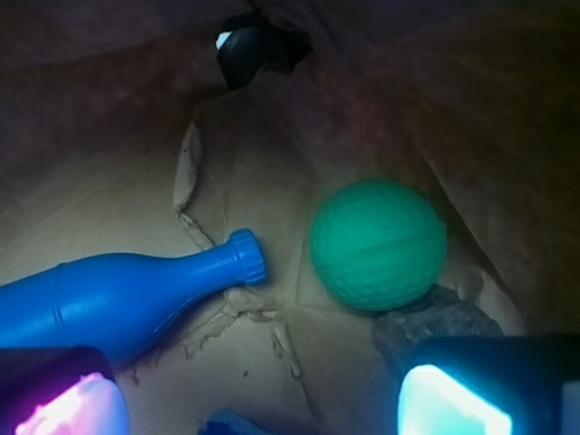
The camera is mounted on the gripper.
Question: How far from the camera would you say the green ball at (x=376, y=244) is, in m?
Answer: 0.107 m

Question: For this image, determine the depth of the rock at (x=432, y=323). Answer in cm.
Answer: 10.7 cm

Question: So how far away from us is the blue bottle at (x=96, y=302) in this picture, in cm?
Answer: 9.9 cm

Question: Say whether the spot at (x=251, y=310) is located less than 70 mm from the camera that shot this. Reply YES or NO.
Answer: NO

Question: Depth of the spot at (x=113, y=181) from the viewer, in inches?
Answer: 5.1 in

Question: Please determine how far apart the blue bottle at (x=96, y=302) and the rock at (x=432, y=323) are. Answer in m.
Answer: 0.094 m

